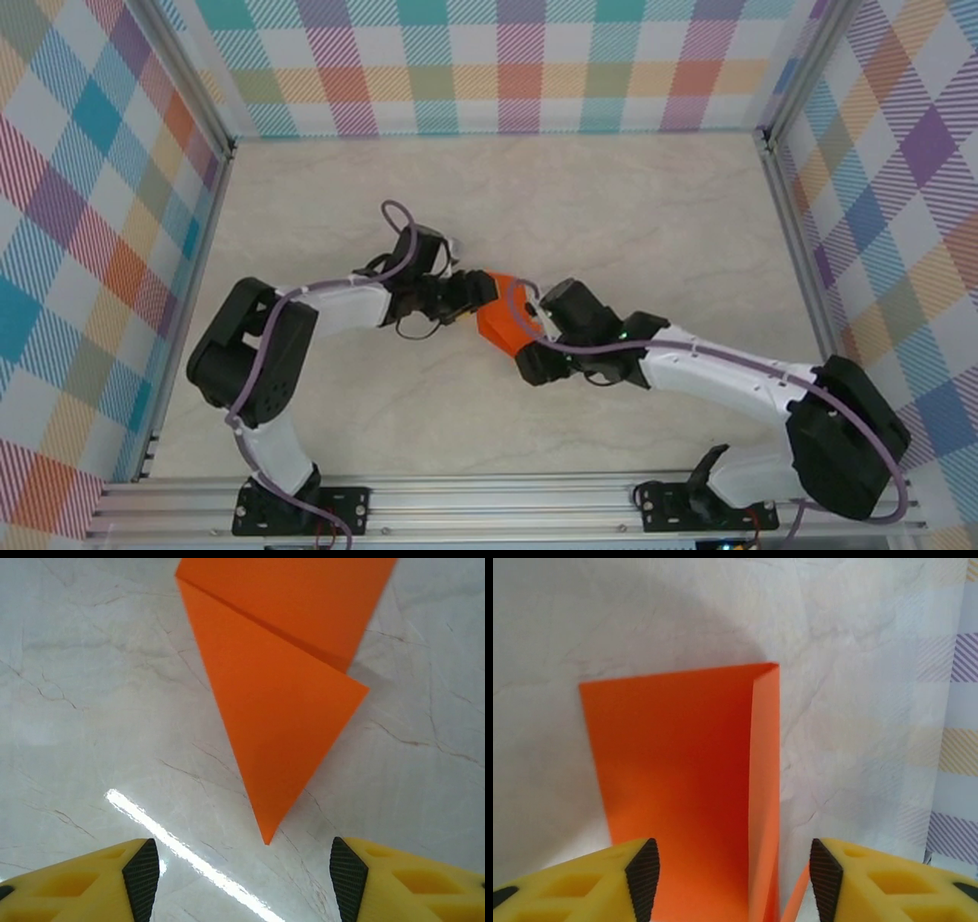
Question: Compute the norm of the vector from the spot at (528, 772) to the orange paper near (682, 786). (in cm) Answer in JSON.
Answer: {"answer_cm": 5.2}

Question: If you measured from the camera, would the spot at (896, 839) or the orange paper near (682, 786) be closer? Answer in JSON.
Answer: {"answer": "orange paper near (682, 786)"}

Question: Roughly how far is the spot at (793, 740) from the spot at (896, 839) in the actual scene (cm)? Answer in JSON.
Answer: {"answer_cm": 31.3}

